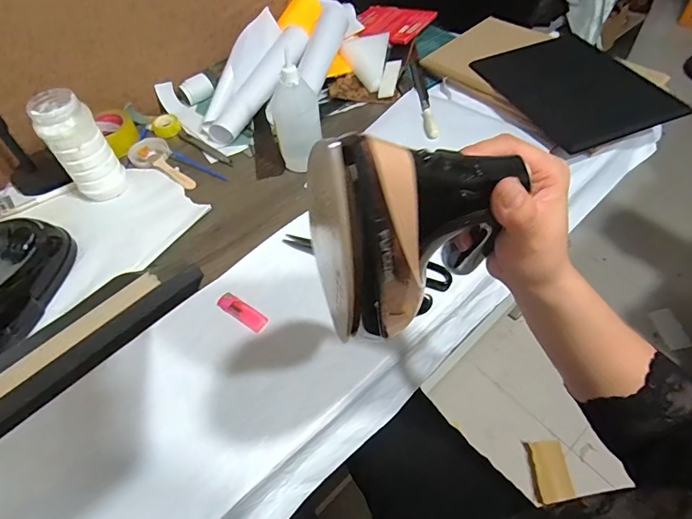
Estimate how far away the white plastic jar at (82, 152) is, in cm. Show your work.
Opposite edges: (40, 92), (118, 196)
Real size parallel to the image plane ≈ 20.9 cm
Size in the image = sqrt((118 - 40)^2 + (196 - 92)^2) = 130 px
Focal length ≈ 430 px
Distance = focal length * real size / size in the image = 430 * 20.9 / 130 = 69.1 cm
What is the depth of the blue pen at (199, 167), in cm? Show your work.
Opposite edges: (171, 154), (227, 178)
Real size parallel to the image plane ≈ 10.8 cm
Size in the image = sqrt((227 - 171)^2 + (178 - 154)^2) = 61 px
Distance = focal length * real size / size in the image = 430 * 10.8 / 61 = 76.1 cm
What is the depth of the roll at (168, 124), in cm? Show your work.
Opposite edges: (151, 127), (182, 127)
Real size parallel to the image plane ≈ 6.0 cm
Size in the image = 182 - 151 = 31 px
Distance = focal length * real size / size in the image = 430 * 6.0 / 31 = 83.2 cm
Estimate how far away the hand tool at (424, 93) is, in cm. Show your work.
Opposite edges: (411, 58), (434, 139)
Real size parallel to the image plane ≈ 16.5 cm
Size in the image = sqrt((434 - 411)^2 + (139 - 58)^2) = 84 px
Distance = focal length * real size / size in the image = 430 * 16.5 / 84 = 84.5 cm
